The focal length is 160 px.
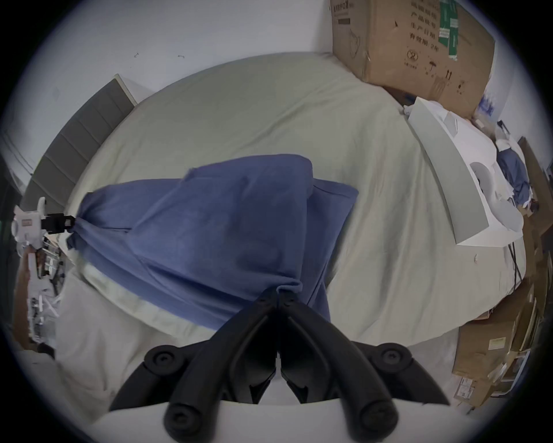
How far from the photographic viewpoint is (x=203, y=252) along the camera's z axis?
0.428 feet

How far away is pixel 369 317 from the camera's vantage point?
112 mm

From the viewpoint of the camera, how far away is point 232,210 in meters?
0.144

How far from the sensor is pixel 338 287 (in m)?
0.128

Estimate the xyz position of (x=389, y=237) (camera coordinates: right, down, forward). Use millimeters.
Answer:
(114, 16, 140)

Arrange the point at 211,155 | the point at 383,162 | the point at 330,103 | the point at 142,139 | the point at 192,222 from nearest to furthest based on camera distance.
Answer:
the point at 192,222 → the point at 383,162 → the point at 211,155 → the point at 330,103 → the point at 142,139

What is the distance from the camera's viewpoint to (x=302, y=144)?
0.208 m

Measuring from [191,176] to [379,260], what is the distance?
0.225 m

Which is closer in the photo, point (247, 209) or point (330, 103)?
point (247, 209)

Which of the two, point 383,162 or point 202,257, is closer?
point 202,257

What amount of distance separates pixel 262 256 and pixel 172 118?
0.465 meters

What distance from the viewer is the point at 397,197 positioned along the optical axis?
157 mm

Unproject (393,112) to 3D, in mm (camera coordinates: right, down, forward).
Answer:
(247, -232, 238)

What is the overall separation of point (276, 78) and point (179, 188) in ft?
1.399

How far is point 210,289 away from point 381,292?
0.150 metres

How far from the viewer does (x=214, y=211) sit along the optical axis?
0.146 metres

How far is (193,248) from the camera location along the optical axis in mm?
134

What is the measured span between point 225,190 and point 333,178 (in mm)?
119

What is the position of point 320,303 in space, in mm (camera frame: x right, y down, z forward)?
(34, 63, 114)

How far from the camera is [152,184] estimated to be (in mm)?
204

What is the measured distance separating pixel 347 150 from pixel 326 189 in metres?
0.089

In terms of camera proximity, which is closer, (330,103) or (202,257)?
(202,257)

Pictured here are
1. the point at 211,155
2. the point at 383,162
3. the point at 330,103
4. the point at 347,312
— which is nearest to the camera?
the point at 347,312
